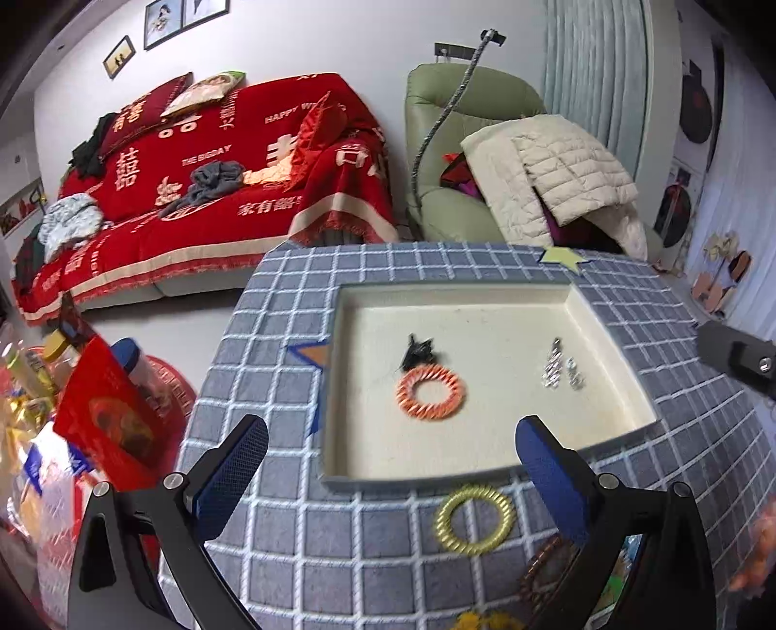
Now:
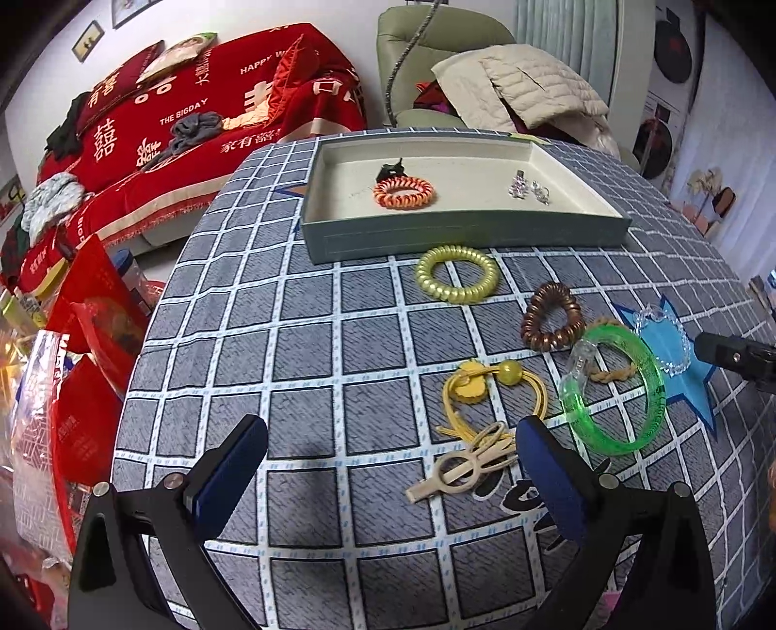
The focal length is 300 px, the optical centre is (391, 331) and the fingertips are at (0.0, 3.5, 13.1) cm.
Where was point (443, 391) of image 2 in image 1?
out of view
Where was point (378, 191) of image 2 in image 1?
[403, 390]
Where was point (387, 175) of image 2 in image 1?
[413, 358]
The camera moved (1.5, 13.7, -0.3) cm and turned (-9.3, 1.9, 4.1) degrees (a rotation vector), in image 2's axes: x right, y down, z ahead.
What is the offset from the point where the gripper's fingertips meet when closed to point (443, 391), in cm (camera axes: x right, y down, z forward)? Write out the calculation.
Match in image 1: out of view, so can't triangulate
Depth by eye ≈ 14.2 cm
Right of the camera = (x - centre x) × depth / focal length = (443 - 391) × 14.2 / 300 = 2.5 cm
Down from the camera = (y - centre y) × depth / focal length = (391 - 331) × 14.2 / 300 = 2.8 cm
Offset = (right, down, depth) - fingertips = (2.5, 2.8, 14.2) - (0.0, 3.5, 13.1) = (2.5, -0.7, 1.1) cm
Would the fingertips close on that exact spot? maybe
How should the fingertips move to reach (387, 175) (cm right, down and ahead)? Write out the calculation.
Match in image 1: (413, 358)
Lens distortion: too large to triangulate
Depth by eye ≈ 26.8 cm
Right of the camera ≈ -0.4 cm
Down from the camera ≈ -15.5 cm
Offset = (right, down, depth) - fingertips = (-0.4, -15.5, 26.8) - (0.0, 3.5, 13.1) = (-0.4, -19.0, 13.7) cm
Would the fingertips close on that exact spot? no
